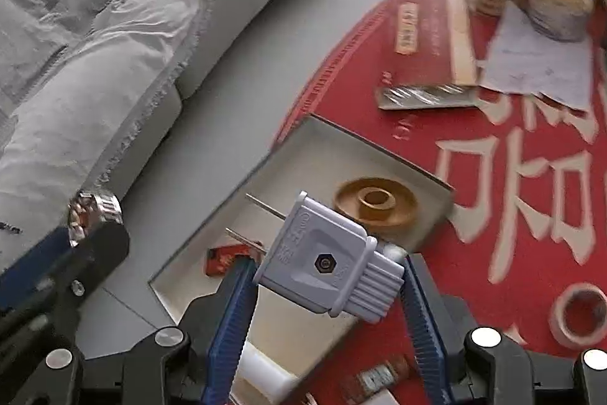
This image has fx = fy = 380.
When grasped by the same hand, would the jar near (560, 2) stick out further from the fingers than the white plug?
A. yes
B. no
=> A.
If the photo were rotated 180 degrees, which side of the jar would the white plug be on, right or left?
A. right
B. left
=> A.
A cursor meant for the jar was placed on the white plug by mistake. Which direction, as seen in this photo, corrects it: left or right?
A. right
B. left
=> A.
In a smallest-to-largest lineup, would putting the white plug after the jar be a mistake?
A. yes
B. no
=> A.
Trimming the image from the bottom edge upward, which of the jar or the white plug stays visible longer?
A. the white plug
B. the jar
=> B.
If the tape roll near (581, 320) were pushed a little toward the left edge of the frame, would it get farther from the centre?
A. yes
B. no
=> B.
